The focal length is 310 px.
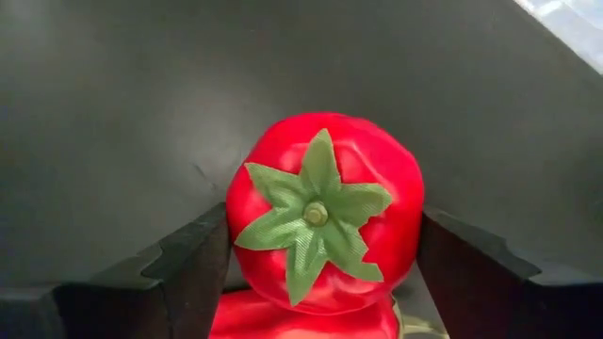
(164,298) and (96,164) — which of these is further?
(96,164)

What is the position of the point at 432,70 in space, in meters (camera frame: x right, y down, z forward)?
(0.069, -0.050, 0.158)

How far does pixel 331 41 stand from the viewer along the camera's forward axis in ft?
0.54

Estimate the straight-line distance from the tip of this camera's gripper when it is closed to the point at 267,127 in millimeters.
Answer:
75

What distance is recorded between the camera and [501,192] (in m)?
0.15

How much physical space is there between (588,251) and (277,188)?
15.8 cm

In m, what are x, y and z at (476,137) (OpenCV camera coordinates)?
(0.089, -0.015, 0.154)

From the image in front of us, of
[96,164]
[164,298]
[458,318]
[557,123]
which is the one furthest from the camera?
[96,164]

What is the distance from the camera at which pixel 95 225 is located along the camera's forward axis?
172 mm

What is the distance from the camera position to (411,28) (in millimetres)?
161

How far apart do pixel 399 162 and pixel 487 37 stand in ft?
0.37

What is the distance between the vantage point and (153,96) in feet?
0.57

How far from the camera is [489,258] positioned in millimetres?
68

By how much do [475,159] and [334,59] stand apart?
0.09 meters

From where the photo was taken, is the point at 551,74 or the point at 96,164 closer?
the point at 551,74

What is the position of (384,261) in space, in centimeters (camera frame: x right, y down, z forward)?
(2.4, 2.7, 8.8)

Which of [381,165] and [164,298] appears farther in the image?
[381,165]

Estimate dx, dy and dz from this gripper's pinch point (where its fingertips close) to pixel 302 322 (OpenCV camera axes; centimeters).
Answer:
(-0.9, 4.6, 1.7)

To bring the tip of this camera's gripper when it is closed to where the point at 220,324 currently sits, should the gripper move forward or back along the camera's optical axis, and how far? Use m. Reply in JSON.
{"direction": "forward", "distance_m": 0.028}

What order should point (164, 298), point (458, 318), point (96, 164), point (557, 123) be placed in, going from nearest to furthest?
point (164, 298), point (458, 318), point (557, 123), point (96, 164)

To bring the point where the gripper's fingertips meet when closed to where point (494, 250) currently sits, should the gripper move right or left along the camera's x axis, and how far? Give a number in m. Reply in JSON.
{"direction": "right", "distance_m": 0.034}

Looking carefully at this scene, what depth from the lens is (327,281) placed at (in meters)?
0.09

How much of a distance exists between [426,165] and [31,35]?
0.24 meters

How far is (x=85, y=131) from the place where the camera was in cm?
17.6

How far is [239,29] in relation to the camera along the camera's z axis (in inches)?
6.72

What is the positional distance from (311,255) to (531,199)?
12.7 centimetres

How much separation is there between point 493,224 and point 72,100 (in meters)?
0.24
